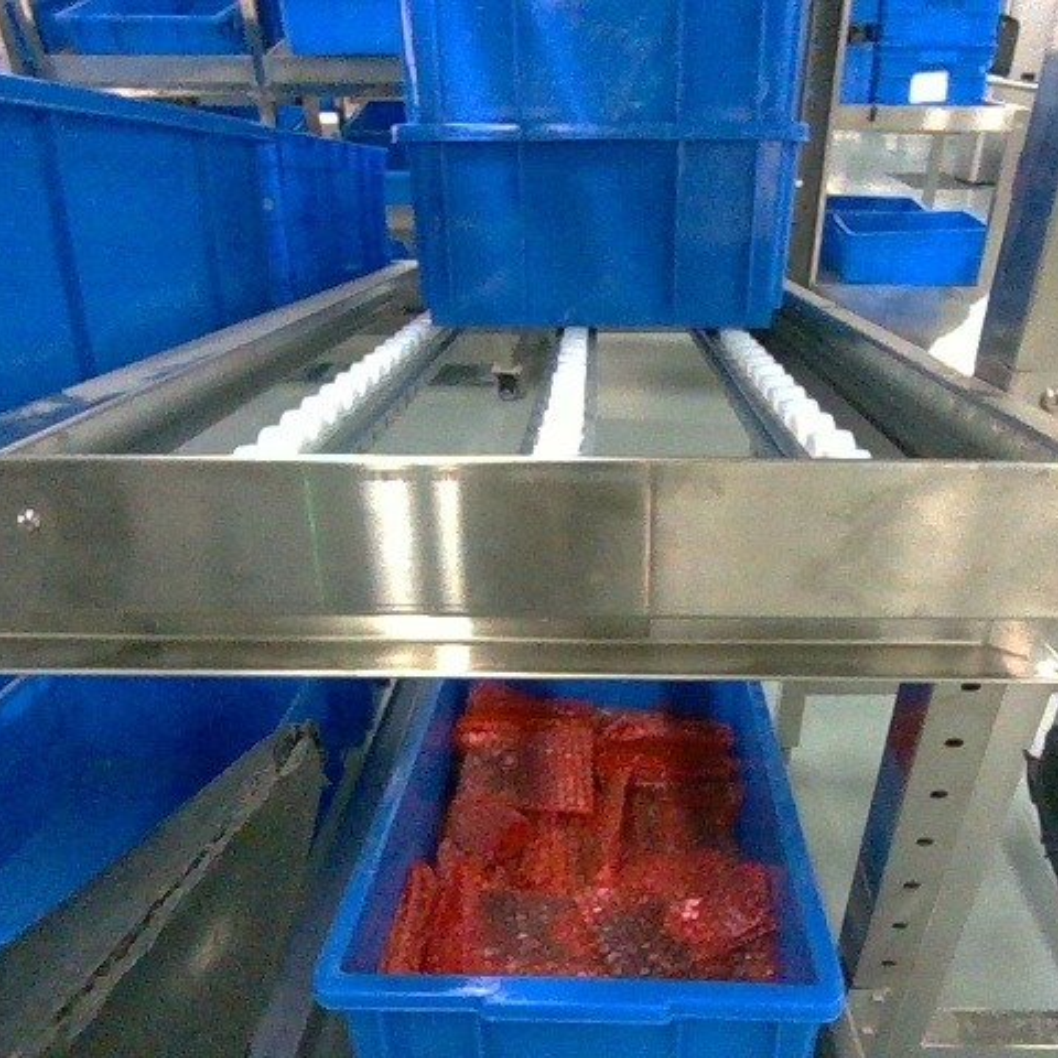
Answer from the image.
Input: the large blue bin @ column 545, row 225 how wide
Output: 162 millimeters
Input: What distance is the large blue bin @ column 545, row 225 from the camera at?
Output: 776 millimeters
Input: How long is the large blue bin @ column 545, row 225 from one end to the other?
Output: 325 millimeters
